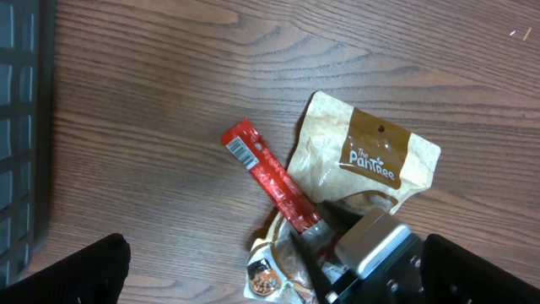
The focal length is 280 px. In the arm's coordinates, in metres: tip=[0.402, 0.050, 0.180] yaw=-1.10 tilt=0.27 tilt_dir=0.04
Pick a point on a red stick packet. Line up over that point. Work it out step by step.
Red stick packet: at (242, 140)
Where the gripper would land: (249, 148)
Error right in the image ≈ -0.007 m
Error up in the image ≈ 0.008 m
Image right, in the arm's axes = (cos(yaw), sin(yaw)) = (cos(-1.10), sin(-1.10)) = (0.454, -0.891)
Image up, in the arm's axes = (-sin(yaw), cos(yaw)) = (0.891, 0.454)
Move = error right · image right + error up · image up = -0.007 · (0.454, -0.891) + 0.008 · (0.891, 0.454) = (0.004, 0.010) m
Target = tip + move = (0.402, 0.050) + (0.004, 0.010) = (0.406, 0.060) m
Distance to move = √(0.004² + 0.010²) = 0.011 m
Lined up to begin with (within 0.02 m)? 0.011 < 0.02, so yes
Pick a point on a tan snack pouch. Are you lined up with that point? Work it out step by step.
Tan snack pouch: at (363, 165)
Where the gripper would land: (249, 148)
Error right in the image ≈ 0.110 m
Error up in the image ≈ -0.013 m
Image right, in the arm's axes = (cos(yaw), sin(yaw)) = (cos(-1.10), sin(-1.10)) = (0.454, -0.891)
Image up, in the arm's axes = (-sin(yaw), cos(yaw)) = (0.891, 0.454)
Move = error right · image right + error up · image up = 0.110 · (0.454, -0.891) + (-0.013) · (0.891, 0.454) = (0.038, -0.104) m
Target = tip + move = (0.402, 0.050) + (0.038, -0.104) = (0.440, -0.054) m
Distance to move = √(0.038² + (-0.104)²) = 0.111 m
Lined up (within 0.02 m)? 0.111 ≥ 0.02, so no
